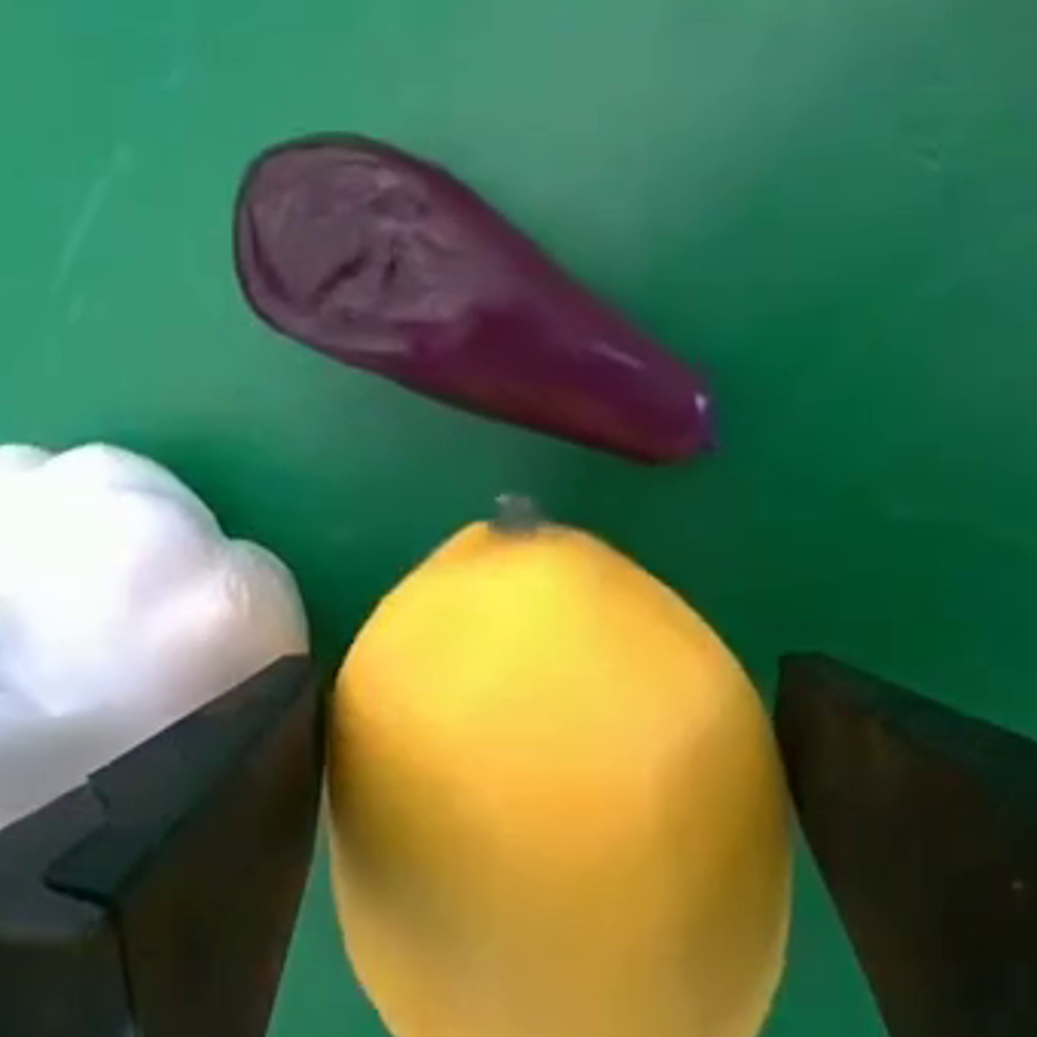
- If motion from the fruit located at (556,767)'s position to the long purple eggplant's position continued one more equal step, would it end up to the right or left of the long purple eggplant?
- Left
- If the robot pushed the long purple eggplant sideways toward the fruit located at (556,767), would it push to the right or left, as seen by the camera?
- Right
